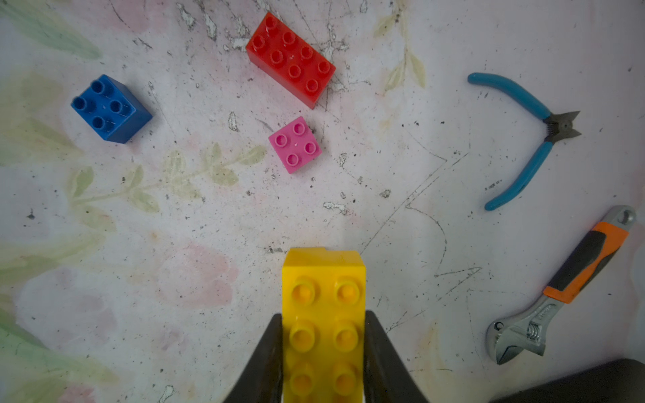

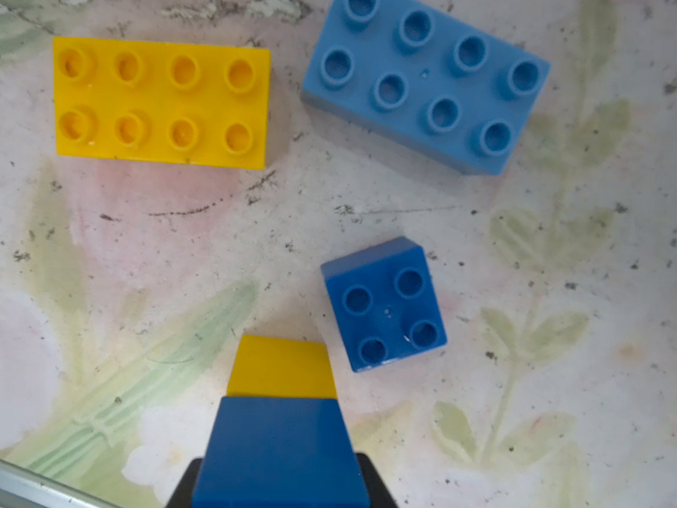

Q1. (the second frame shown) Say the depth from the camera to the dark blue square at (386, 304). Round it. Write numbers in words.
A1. thirteen centimetres

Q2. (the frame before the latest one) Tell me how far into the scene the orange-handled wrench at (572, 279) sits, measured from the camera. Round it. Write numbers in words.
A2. twenty-two centimetres

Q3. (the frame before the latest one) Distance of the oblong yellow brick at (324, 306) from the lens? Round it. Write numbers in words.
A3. eight centimetres

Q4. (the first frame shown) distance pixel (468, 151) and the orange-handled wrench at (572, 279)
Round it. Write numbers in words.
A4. sixteen centimetres

